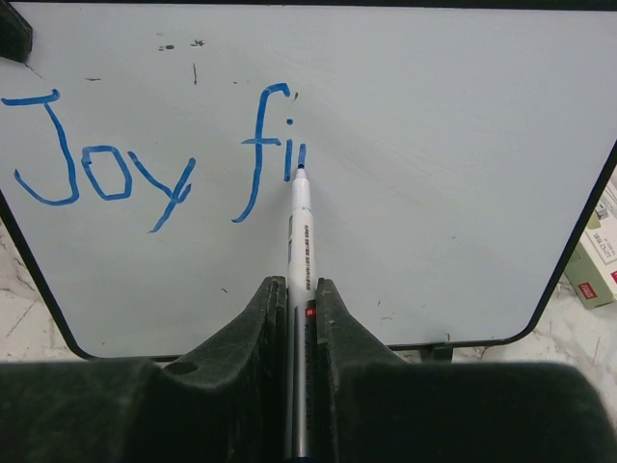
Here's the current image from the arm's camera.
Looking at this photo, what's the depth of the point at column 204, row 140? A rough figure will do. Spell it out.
eighteen centimetres

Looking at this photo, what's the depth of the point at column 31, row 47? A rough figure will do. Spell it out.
sixteen centimetres

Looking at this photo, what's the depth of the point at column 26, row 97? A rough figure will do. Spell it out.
seventeen centimetres

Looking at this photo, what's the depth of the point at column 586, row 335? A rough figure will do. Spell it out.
thirty-two centimetres

